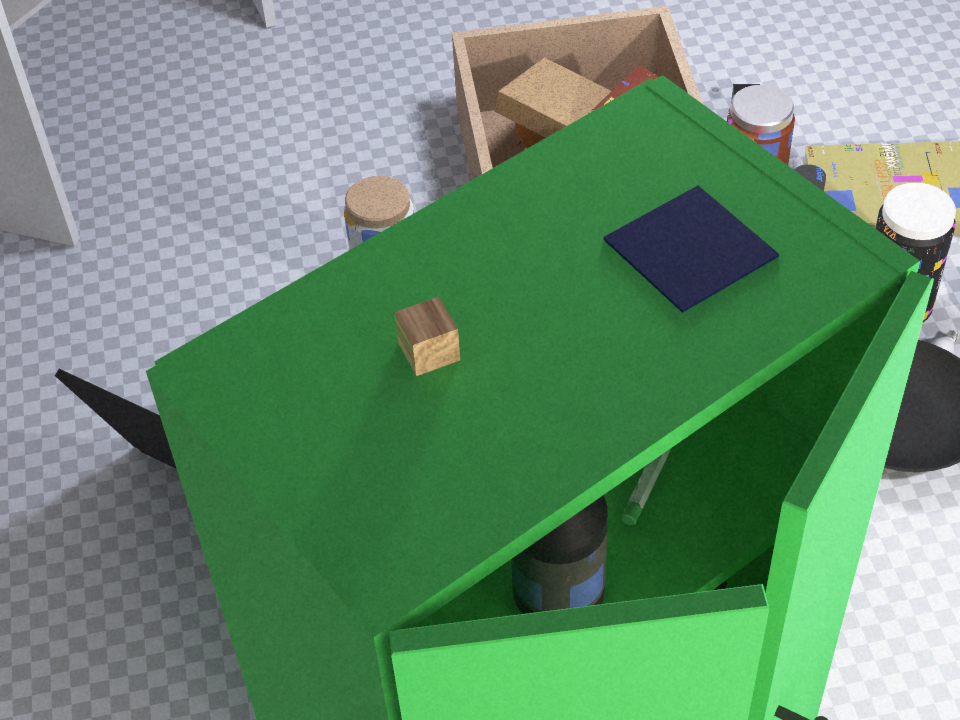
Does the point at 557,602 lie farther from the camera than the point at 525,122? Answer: No.
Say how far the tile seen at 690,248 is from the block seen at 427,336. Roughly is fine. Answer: 0.2 m or so.
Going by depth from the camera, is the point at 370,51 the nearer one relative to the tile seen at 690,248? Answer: No.
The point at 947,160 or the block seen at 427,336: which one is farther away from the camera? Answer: The point at 947,160 sits farther back.
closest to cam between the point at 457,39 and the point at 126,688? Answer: The point at 126,688 is the nearer one.
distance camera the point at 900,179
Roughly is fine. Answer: Roughly 1.8 m.
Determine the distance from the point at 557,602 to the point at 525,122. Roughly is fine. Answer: Around 0.9 m, point to point.
